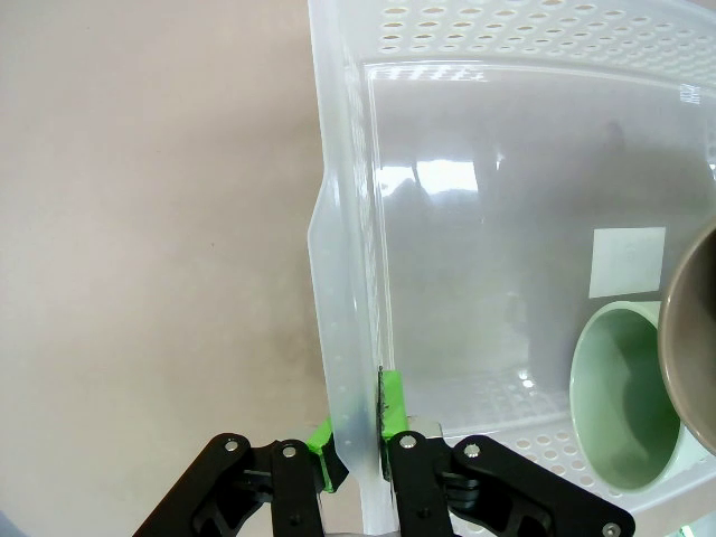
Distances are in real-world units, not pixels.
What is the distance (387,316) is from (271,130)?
9.9 centimetres

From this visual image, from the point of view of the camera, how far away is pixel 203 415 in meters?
0.211

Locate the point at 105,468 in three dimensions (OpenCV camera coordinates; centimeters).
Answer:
(-18.4, 14.2, 23.3)

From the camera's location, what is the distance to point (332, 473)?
0.340ft

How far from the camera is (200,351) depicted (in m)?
0.200

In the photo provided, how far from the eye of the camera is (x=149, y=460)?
0.739 feet

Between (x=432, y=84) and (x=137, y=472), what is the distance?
0.972 feet

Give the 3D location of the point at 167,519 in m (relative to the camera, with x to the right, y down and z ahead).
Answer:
(-0.042, 0.054, 0.070)

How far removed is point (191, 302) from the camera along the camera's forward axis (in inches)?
7.57

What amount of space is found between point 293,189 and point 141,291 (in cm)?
9.8

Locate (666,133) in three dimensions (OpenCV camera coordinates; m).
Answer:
(0.160, -0.073, 0.158)

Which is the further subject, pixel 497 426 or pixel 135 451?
pixel 135 451

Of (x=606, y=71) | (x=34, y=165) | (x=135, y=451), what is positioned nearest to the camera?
(x=606, y=71)

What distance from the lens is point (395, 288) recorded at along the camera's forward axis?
18.4 centimetres

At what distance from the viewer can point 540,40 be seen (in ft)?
0.418

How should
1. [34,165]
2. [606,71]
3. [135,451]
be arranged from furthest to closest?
[135,451] → [34,165] → [606,71]

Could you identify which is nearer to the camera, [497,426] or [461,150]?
[461,150]

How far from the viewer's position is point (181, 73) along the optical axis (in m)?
0.161

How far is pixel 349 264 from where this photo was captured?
10.3 centimetres

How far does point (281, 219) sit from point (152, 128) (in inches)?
3.10

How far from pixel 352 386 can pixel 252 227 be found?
0.330ft

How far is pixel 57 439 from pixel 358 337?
280 mm

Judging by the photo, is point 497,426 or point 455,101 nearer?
point 455,101
